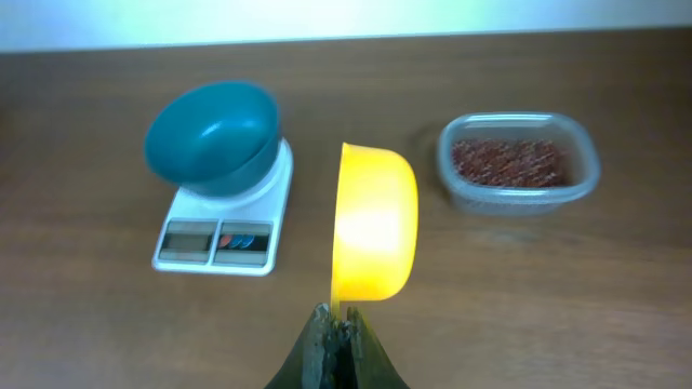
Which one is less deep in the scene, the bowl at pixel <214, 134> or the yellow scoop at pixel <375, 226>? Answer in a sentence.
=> Looking at the bowl at pixel <214, 134> and the yellow scoop at pixel <375, 226>, the camera sits closer to the yellow scoop.
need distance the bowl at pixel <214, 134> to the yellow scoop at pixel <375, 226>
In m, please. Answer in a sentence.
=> The actual distance between the bowl at pixel <214, 134> and the yellow scoop at pixel <375, 226> is close to 0.456 meters.
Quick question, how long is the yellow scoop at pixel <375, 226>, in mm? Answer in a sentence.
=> Tip to tip, the yellow scoop at pixel <375, 226> measures about 47 millimeters.
